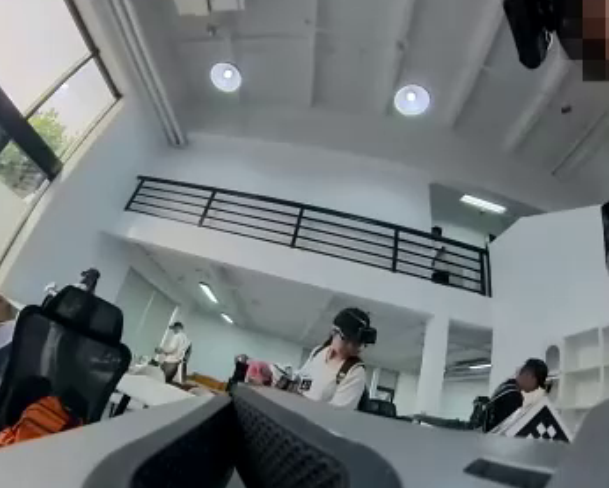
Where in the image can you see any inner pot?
I don't see any inner pot in this image.

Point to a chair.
x=66, y=354

